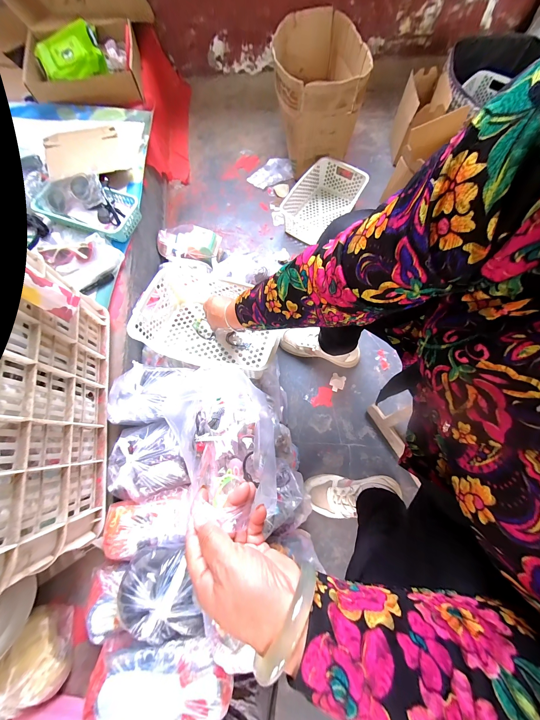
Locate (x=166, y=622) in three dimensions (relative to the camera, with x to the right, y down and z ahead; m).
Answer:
(-0.148, 0.374, 0.352)

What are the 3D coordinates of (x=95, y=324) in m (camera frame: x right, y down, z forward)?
(-0.381, -0.078, 0.538)

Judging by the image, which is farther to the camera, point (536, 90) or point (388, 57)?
point (388, 57)

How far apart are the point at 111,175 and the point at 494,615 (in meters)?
1.09

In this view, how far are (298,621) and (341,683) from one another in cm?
3.7

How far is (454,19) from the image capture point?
3.560 feet

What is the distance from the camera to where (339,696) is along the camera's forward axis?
154mm

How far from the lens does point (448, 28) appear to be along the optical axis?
110.6 centimetres

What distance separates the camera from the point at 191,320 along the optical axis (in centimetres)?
61.0

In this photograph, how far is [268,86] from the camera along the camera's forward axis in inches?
46.58

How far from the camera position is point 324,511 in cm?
60.3

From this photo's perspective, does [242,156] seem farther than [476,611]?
Yes

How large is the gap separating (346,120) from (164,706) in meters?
1.40

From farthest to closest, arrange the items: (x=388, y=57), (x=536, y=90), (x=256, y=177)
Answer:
(x=388, y=57)
(x=256, y=177)
(x=536, y=90)

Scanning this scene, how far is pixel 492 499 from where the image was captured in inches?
7.40

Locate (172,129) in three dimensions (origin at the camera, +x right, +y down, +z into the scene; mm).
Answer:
(-413, -976, 1043)

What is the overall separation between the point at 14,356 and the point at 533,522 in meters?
0.56

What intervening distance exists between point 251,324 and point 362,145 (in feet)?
3.65

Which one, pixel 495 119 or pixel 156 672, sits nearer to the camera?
pixel 495 119

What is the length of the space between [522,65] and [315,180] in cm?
97.9

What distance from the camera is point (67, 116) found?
2.677 feet

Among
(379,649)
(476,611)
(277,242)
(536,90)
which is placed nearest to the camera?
(536,90)

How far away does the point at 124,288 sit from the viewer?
62.7cm
